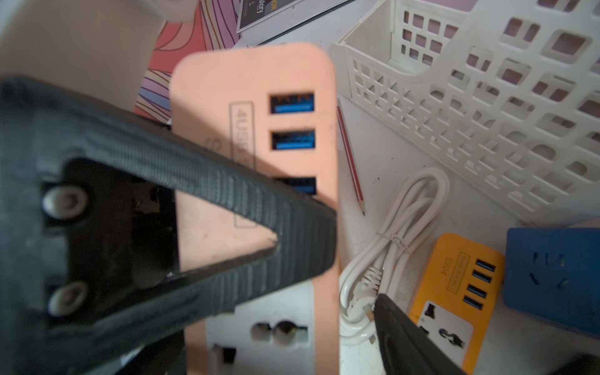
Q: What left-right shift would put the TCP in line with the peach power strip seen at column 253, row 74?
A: Maybe 1.2 cm left.
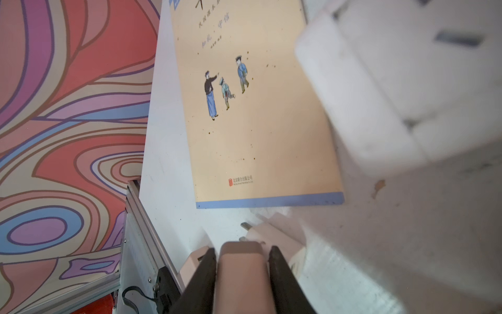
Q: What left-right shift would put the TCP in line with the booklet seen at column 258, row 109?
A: Maybe 1.1 cm right.
